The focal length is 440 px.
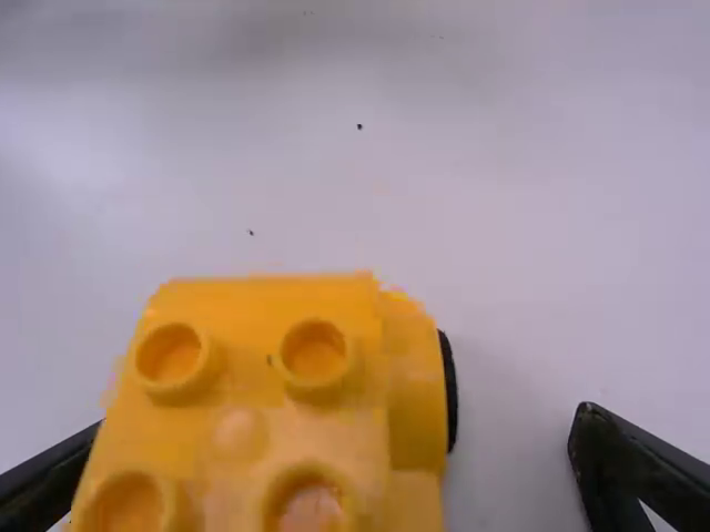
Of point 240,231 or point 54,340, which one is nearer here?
point 54,340

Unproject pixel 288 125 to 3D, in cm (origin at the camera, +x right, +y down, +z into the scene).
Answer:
(-2.9, -6.3, 18.8)

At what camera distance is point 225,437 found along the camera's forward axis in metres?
0.062

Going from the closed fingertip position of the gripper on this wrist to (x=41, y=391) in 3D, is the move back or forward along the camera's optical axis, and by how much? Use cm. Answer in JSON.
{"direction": "forward", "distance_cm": 1.9}

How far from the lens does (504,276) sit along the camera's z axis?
13.0 centimetres

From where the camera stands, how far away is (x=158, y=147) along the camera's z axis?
0.183 metres

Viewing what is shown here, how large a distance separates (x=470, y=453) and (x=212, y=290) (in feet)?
0.222

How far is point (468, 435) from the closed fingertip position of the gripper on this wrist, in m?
0.027

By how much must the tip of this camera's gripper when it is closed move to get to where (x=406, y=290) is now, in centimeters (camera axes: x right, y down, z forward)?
(1.4, -2.9, 3.4)

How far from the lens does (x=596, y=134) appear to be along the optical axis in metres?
0.173

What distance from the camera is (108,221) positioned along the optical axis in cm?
15.5

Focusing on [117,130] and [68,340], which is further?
[117,130]

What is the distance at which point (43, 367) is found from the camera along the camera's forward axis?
0.391 ft

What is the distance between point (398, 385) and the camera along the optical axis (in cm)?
7.1

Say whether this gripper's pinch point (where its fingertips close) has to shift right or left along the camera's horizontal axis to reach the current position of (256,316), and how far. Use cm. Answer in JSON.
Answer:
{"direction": "left", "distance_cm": 1.8}

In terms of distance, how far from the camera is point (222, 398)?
66mm

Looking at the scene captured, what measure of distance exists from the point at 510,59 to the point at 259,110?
128 mm

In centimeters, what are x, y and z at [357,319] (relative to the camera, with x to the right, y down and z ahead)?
(0.0, 0.8, 7.3)

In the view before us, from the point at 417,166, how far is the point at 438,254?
45 millimetres

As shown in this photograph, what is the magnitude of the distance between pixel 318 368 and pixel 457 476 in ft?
0.165

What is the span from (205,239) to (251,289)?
7.5cm

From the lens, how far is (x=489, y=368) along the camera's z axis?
0.367 ft

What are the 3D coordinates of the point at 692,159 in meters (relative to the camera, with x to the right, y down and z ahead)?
(0.126, -0.042, 0.161)

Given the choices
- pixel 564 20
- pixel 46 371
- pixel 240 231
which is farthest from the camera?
pixel 564 20

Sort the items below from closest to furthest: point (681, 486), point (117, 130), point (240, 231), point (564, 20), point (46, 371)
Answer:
point (681, 486) < point (46, 371) < point (240, 231) < point (117, 130) < point (564, 20)

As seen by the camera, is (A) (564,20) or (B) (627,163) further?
(A) (564,20)

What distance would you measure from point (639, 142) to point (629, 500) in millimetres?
142
